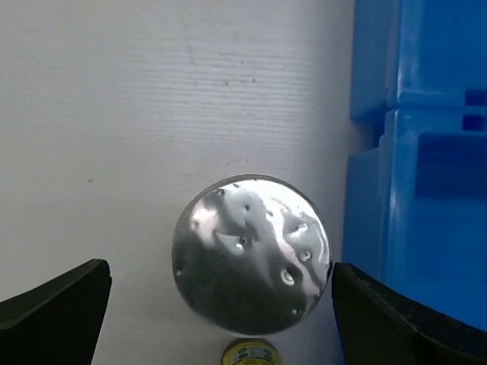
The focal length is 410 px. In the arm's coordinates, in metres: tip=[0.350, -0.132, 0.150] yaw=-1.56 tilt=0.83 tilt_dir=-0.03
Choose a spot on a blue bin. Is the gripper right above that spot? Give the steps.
Blue bin: at (447, 39)
Spot straight below the gripper: (218, 271)
Offset right in the image ≈ 0.157 m
Offset up in the image ≈ 0.137 m
Image right, in the arm's axes = (cos(yaw), sin(yaw)) = (cos(-1.56), sin(-1.56)) = (0.011, -1.000)
Image up, in the arm's axes = (-sin(yaw), cos(yaw)) = (1.000, 0.011)
Move = offset right · image right + offset up · image up = 0.157 · (0.011, -1.000) + 0.137 · (1.000, 0.011) = (0.139, -0.155) m
New position = tip + move = (0.350, -0.132) + (0.139, -0.155) = (0.489, -0.287) m
Length of the move = √(0.139² + (-0.155)²) = 0.208 m
Lined up (within 0.02 m)? 0.208 ≥ 0.02, so no
